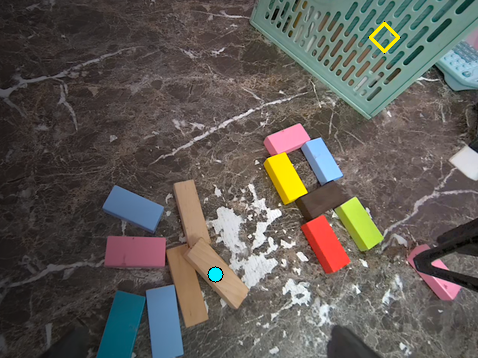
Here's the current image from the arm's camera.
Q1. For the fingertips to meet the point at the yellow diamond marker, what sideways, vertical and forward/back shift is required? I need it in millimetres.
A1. 233 right, 112 up, 324 forward

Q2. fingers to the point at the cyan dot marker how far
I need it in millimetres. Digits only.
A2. 169

